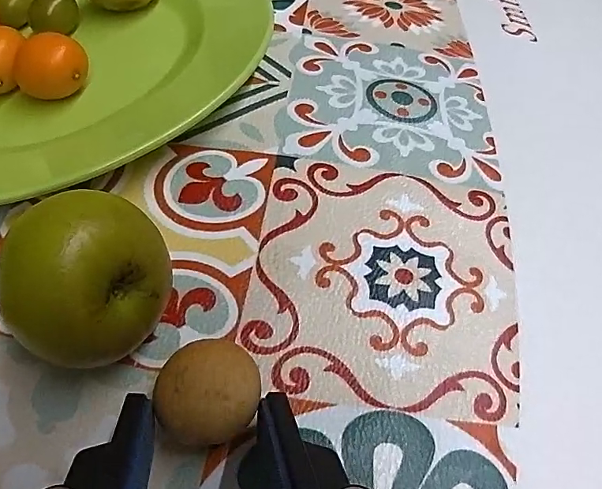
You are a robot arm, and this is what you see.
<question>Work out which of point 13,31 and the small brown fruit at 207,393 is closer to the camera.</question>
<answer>The small brown fruit at 207,393.</answer>
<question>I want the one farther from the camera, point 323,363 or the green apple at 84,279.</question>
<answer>Point 323,363.</answer>
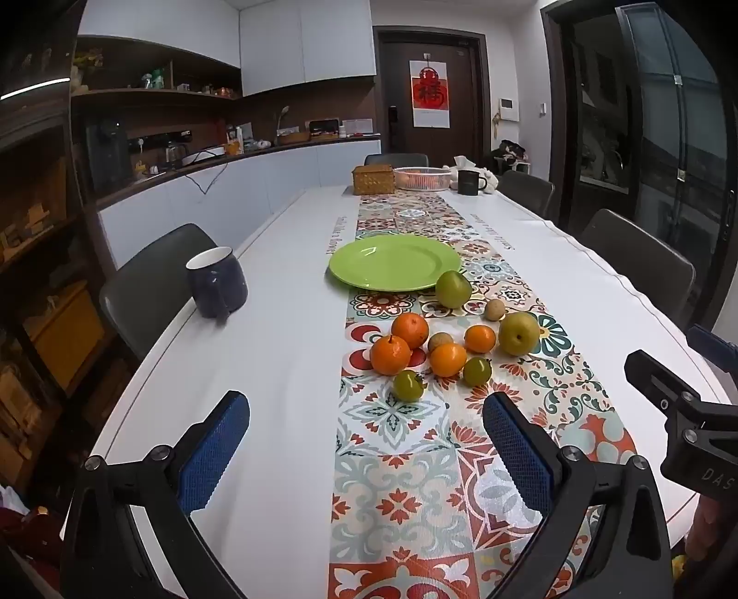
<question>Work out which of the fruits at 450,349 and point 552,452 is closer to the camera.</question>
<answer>Point 552,452.</answer>
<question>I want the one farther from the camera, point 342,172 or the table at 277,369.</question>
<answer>Point 342,172.</answer>
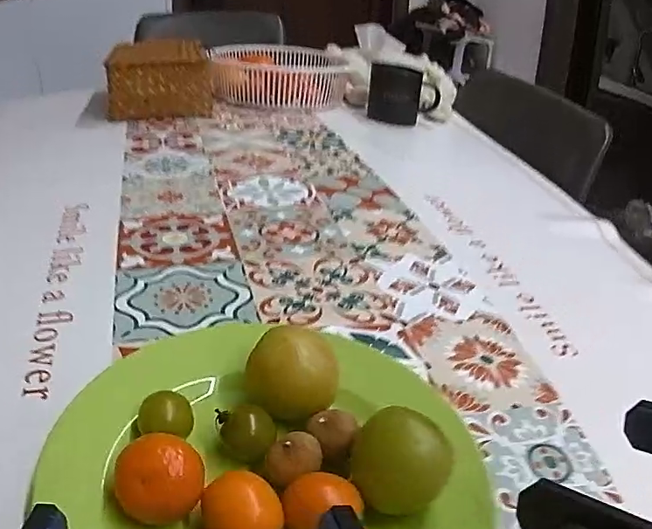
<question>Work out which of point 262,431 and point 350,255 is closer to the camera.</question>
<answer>Point 262,431.</answer>
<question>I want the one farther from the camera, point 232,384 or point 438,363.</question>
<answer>Point 438,363.</answer>
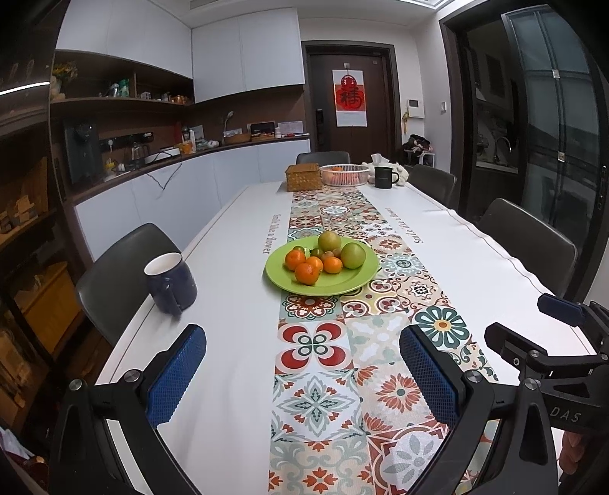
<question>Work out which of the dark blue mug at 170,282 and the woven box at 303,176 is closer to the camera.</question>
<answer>The dark blue mug.</answer>
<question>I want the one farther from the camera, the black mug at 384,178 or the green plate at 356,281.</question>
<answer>The black mug.</answer>
